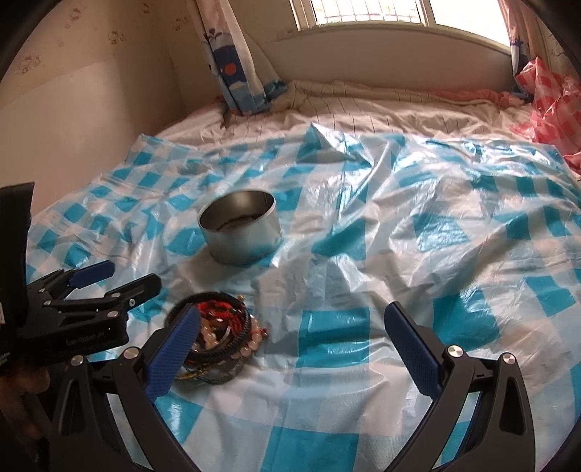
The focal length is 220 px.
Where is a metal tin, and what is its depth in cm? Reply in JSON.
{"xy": [245, 231], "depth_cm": 23.1}
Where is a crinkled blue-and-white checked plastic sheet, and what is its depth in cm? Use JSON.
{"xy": [467, 231], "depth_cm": 18.0}
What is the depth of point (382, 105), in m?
0.67
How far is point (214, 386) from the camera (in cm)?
13.8
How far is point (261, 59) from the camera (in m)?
0.78
